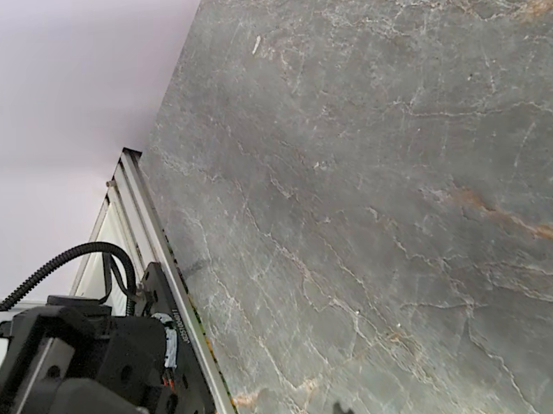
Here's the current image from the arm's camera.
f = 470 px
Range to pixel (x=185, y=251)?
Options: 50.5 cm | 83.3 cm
50.5 cm
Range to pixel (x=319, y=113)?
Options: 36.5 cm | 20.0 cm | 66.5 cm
36.5 cm
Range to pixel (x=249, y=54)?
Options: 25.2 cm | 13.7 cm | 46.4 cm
46.4 cm
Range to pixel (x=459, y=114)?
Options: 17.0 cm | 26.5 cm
26.5 cm
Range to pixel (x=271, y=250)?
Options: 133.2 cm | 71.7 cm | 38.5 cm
38.5 cm
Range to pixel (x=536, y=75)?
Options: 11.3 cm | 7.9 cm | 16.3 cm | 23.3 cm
23.3 cm
